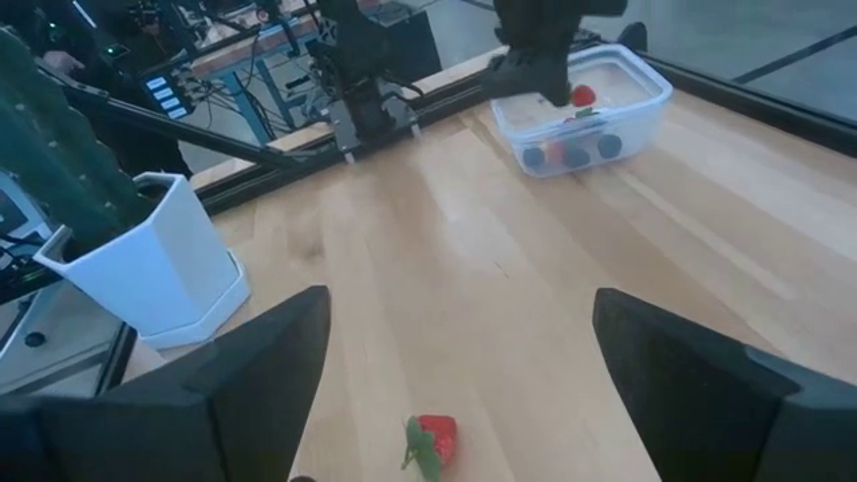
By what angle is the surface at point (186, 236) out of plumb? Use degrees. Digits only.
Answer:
6
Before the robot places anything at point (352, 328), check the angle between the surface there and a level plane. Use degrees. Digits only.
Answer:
0
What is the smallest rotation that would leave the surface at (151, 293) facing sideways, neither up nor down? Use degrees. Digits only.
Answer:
7
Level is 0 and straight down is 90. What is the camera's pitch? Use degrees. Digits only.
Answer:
39
